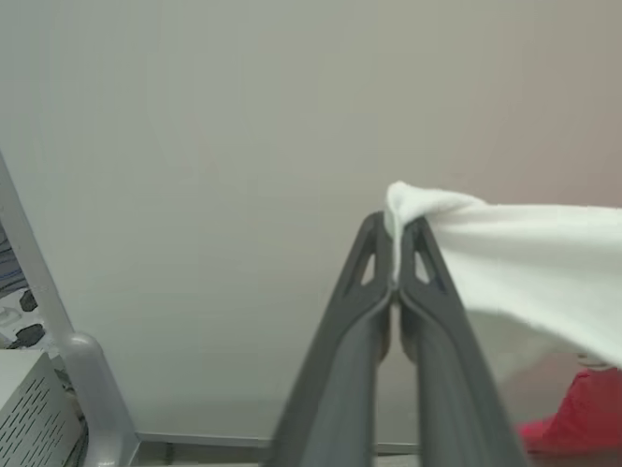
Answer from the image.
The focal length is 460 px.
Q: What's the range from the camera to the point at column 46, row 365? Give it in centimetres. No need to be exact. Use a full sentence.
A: From where the picture was taken, the point at column 46, row 365 is about 63 centimetres away.
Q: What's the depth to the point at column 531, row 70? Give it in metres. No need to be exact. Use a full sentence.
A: From where the picture was taken, the point at column 531, row 70 is about 0.29 metres away.
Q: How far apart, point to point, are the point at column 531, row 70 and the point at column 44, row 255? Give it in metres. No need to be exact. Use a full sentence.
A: The estimated distance from the point at column 44, row 255 to the point at column 531, row 70 is 0.45 metres.
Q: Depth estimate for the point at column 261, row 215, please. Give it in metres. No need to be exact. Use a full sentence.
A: In camera coordinates, the point at column 261, row 215 has a depth of 0.40 metres.
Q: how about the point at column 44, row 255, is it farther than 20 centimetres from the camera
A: Yes.
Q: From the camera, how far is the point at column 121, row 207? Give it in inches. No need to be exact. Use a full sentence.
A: Looking through the camera, the point at column 121, row 207 is about 16 inches away.
